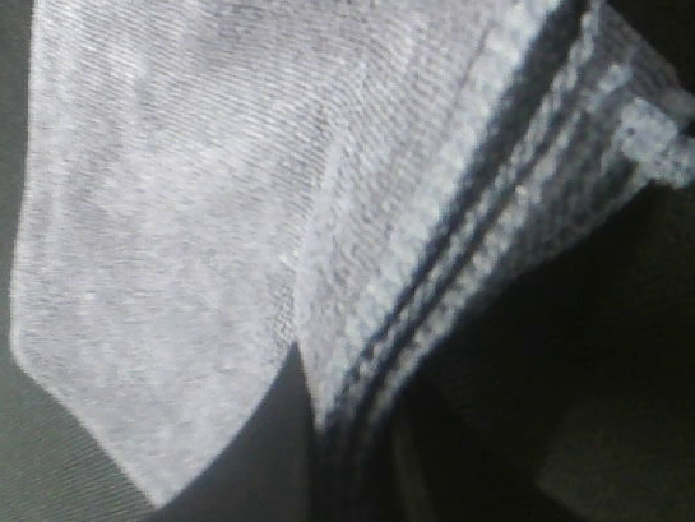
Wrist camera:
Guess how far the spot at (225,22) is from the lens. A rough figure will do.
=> 14 centimetres or so.
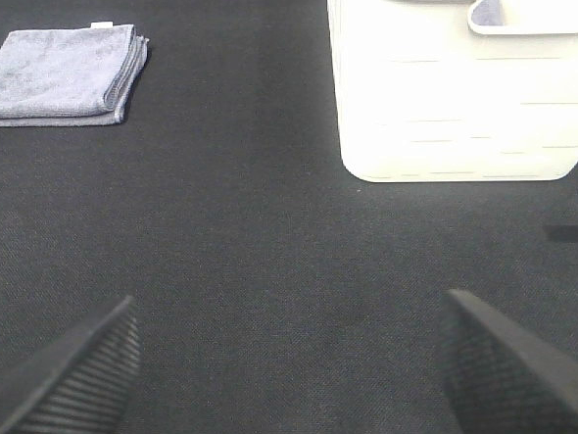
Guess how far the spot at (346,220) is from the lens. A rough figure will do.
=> 44 centimetres or so.
